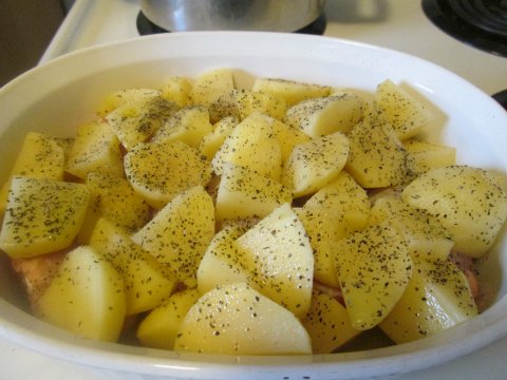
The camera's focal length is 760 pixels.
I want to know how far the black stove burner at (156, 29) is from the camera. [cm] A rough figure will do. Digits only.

71

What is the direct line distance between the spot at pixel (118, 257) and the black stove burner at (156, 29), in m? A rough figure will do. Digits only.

0.30

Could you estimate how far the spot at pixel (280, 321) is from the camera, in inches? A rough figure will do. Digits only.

17

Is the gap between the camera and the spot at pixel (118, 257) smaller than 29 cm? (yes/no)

no

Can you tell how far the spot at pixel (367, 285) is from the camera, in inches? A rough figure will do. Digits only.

18

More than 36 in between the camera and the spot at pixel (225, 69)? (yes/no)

no

